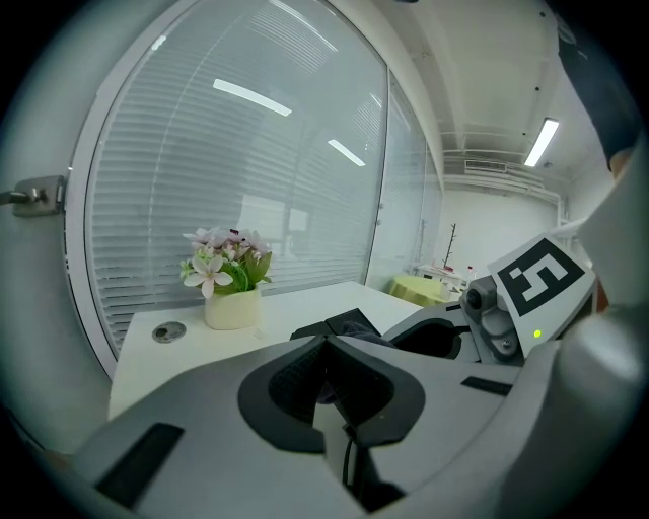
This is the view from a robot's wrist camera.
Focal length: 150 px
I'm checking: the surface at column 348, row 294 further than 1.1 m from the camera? No.
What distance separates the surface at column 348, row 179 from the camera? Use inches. Depth: 24.0 in.
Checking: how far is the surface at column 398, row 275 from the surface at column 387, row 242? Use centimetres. Roughly 48.5 cm.
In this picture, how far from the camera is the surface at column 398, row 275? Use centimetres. 133.2 cm, roughly.
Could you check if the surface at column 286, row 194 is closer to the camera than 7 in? No.
